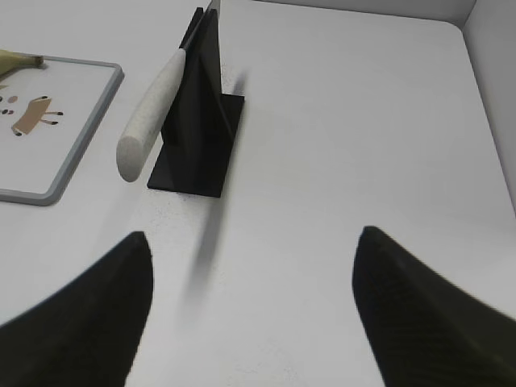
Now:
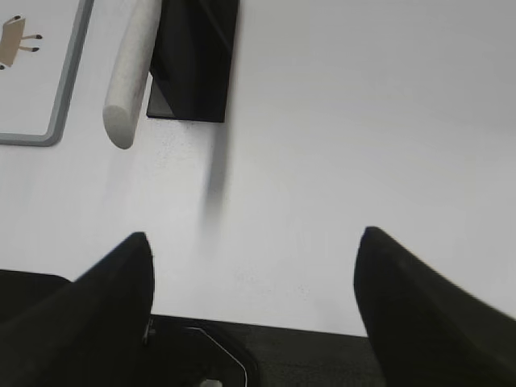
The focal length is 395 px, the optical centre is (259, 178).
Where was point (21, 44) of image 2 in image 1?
[42, 118]
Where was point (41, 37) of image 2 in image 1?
[62, 114]
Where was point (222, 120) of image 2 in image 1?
[218, 195]
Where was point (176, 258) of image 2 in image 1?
[153, 327]
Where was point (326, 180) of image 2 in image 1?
[316, 258]
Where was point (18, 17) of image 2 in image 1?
[45, 97]
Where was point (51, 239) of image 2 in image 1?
[22, 296]
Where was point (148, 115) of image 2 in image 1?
[149, 186]
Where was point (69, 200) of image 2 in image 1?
[52, 258]
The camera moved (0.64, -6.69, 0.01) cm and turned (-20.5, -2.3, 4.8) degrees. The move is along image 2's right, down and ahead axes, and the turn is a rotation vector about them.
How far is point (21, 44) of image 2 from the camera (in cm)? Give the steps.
Match in image 1: (42, 118)
Lens distortion: small
With the camera's turn undone = (42, 118) rotated by (20.5, 2.3, -4.8) degrees = (27, -18)
Disparity in y = -18 - 44 = -62 px
Pixels from centre = -18 - 178 = -196 px
Depth = (focal length · move down - pixels from centre · move ahead) / disparity = (395 · (-6.69) - (-196) · 0.01) / (-62) = (-2642.55 - (-1.96)) / (-62) = -2640.59 / (-62) = 42.6 cm
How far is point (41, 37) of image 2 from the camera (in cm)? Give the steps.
Match in image 1: (62, 114)
Lens distortion: small
With the camera's turn undone = (62, 114) rotated by (20.5, 2.3, -4.8) degrees = (47, -25)
Disparity in y = -25 - 37 = -62 px
Pixels from centre = -25 - 178 = -203 px
Depth = (focal length · move down - pixels from centre · move ahead) / disparity = (395 · (-6.69) - (-203) · 0.01) / (-62) = (-2642.55 - (-2.03)) / (-62) = -2640.52 / (-62) = 42.6 cm
